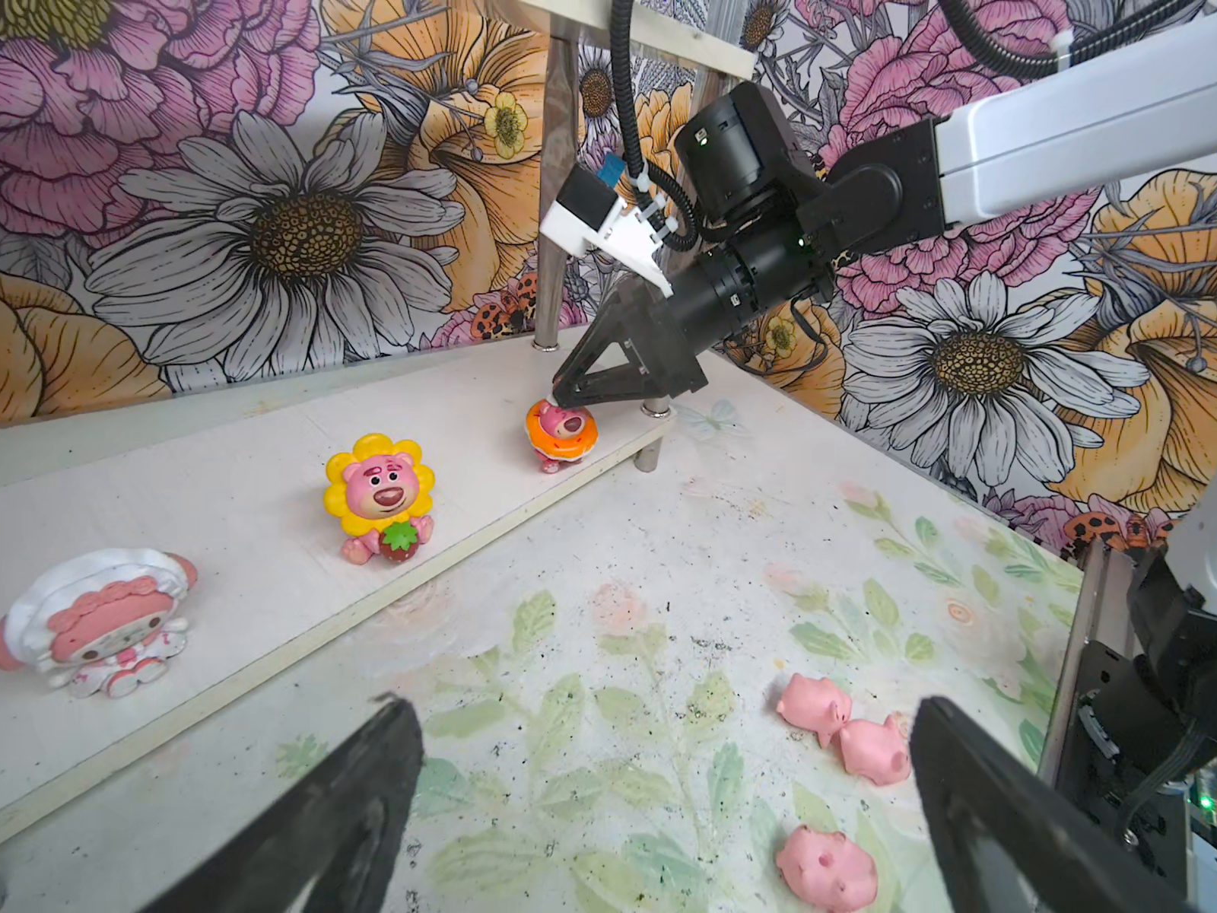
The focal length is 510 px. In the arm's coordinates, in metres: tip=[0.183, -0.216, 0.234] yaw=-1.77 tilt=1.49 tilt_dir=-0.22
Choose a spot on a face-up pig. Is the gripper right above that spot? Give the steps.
Face-up pig: at (812, 705)
Spot straight below the gripper: below the picture
Gap right in the picture ≈ 0.140 m
Gap up in the picture ≈ 0.149 m
Picture right, in the arm's axes = (cos(yaw), sin(yaw)) = (cos(-1.77), sin(-1.77)) = (-0.198, -0.980)
Picture up, in the arm's axes = (-sin(yaw), cos(yaw)) = (0.980, -0.198)
Move = gap right * picture right + gap up * picture up = 0.140 * (-0.198, -0.980) + 0.149 * (0.980, -0.198) = (0.118, -0.167) m
New position = tip + move = (0.183, -0.216) + (0.118, -0.167) = (0.301, -0.383) m
Distance to move = sqrt(0.118^2 + (-0.167)^2) = 0.204 m
Lined up (within 0.02 m)? 0.204 >= 0.02, so no
